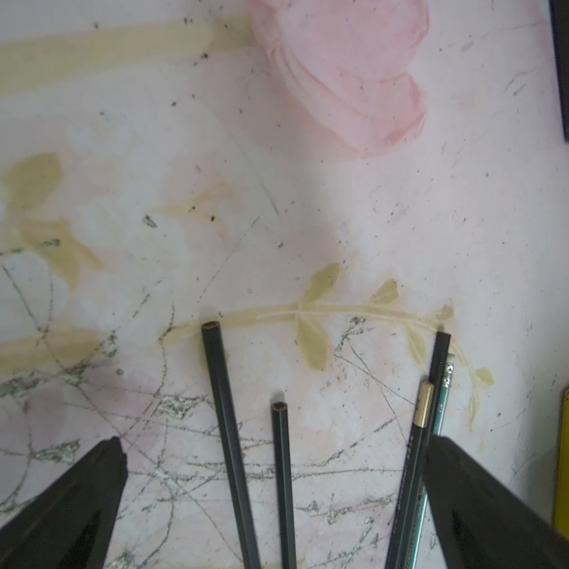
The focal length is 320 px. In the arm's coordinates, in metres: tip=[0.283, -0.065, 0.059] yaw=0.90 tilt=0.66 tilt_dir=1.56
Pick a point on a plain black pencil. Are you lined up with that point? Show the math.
Plain black pencil: pixel (279, 408)
Spot straight below the gripper: (225, 405)
Gap right in the picture ≈ 0.026 m
Gap up in the picture ≈ -0.009 m
Picture right, in the arm's axes = (cos(yaw), sin(yaw)) = (cos(0.90), sin(0.90)) = (0.622, 0.783)
Picture up, in the arm's axes = (-sin(yaw), cos(yaw)) = (-0.783, 0.622)
Move = gap right × picture right + gap up × picture up = 0.026 × (0.622, 0.783) + (-0.009) × (-0.783, 0.622) = (0.023, 0.015) m
Target = tip + move = (0.283, -0.065) + (0.023, 0.015) = (0.306, -0.050) m
Length of the move = √(0.023² + 0.015²) = 0.027 m
Lined up (within 0.02 m)? 0.027 ≥ 0.02, so no
